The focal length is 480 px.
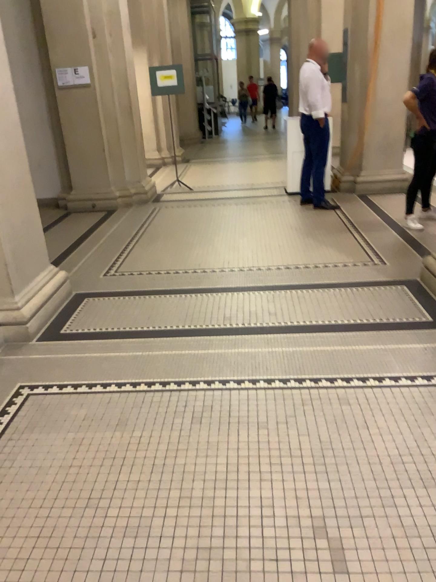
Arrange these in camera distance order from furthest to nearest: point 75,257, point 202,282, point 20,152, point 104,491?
point 75,257 → point 202,282 → point 20,152 → point 104,491

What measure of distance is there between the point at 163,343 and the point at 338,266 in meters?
1.69

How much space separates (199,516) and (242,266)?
2.50 m

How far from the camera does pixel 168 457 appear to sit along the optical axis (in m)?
2.04

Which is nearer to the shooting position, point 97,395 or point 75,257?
point 97,395

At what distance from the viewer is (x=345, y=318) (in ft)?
10.2

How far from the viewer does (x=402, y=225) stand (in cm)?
470

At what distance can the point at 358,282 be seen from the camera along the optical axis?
3.59 meters

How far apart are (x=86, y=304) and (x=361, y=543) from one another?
2489mm

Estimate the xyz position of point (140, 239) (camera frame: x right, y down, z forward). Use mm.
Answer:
(-759, -457, 4828)

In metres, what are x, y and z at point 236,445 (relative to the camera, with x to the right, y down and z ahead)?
(0.08, 0.69, 2.08)

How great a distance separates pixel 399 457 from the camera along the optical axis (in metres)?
1.95

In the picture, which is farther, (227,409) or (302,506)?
(227,409)

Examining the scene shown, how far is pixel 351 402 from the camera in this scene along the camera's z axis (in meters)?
2.27

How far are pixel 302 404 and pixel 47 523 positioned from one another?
119cm

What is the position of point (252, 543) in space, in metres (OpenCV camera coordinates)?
(0.12, 0.88, 1.64)

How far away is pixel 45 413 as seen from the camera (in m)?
2.37

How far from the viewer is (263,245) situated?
4.47 meters

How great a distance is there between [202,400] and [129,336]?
861mm

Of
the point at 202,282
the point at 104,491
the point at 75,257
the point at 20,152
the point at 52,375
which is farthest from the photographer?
the point at 75,257

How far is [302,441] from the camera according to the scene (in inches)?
81.8

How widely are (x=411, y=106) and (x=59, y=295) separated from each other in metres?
3.70
